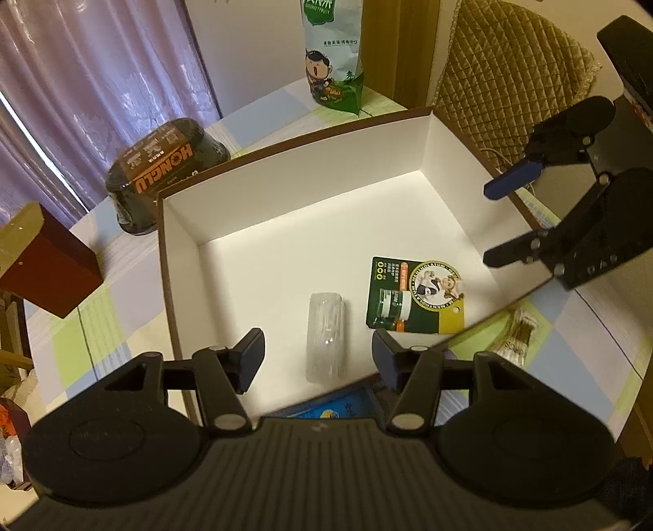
- the point at x=261, y=86 depth (from camera): 37.6 in
- the point at x=187, y=15 camera depth: 32.9 in
- distance between the point at x=141, y=279 and the point at x=327, y=168: 11.6 in
